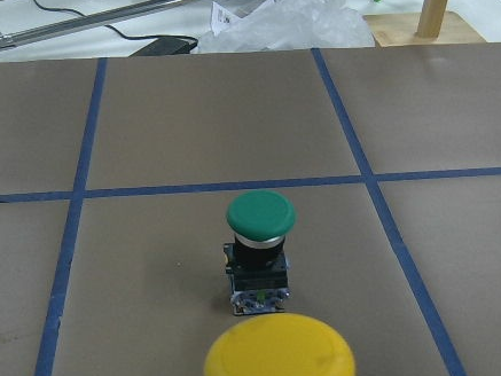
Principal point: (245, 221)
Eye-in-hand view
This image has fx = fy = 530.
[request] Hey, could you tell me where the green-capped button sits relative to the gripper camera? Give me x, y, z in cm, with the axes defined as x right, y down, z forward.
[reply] [0.8, -0.3, 29.2]
